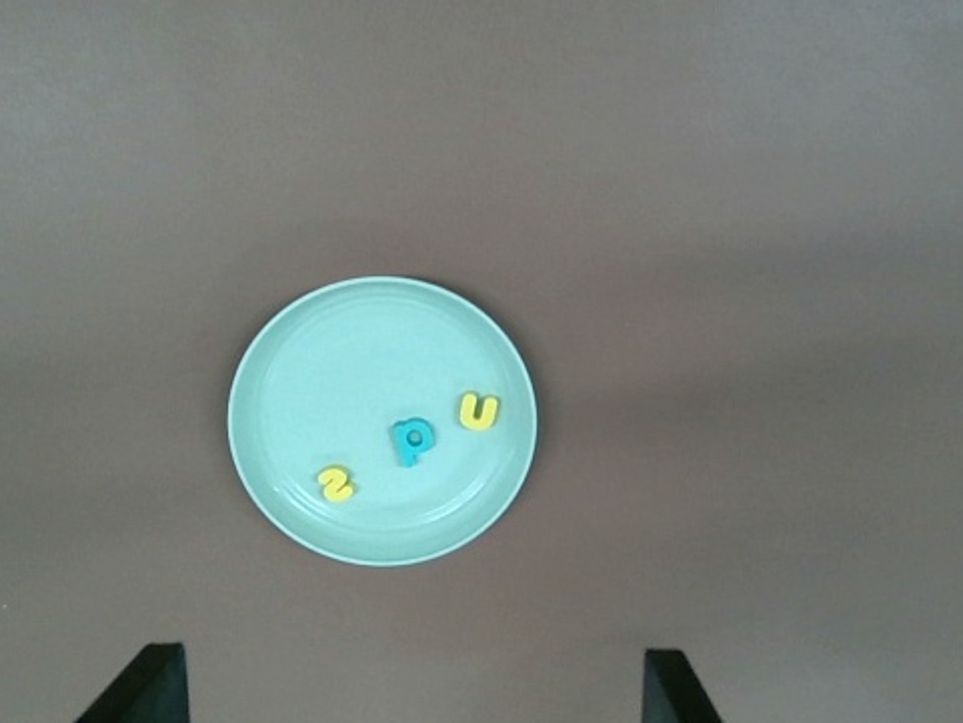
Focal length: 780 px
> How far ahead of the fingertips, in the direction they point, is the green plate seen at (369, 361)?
~0.351 m
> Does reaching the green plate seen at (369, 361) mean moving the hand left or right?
left
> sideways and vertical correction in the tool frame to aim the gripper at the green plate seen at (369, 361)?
0.054 m to the left; 0.034 m up
